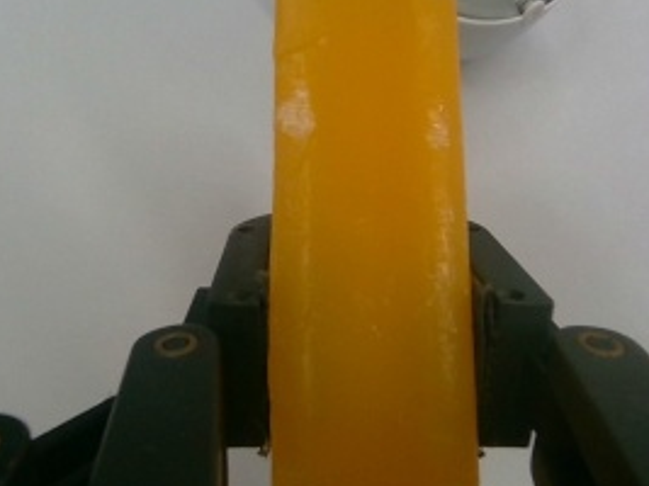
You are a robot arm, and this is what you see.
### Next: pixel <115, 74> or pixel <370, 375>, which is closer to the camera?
That's pixel <370, 375>.

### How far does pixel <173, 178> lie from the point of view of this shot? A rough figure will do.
Estimated at 22 centimeters.

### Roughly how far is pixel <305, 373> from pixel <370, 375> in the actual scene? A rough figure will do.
About 1 centimeter.

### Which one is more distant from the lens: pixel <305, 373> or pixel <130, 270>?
Pixel <130, 270> is further.

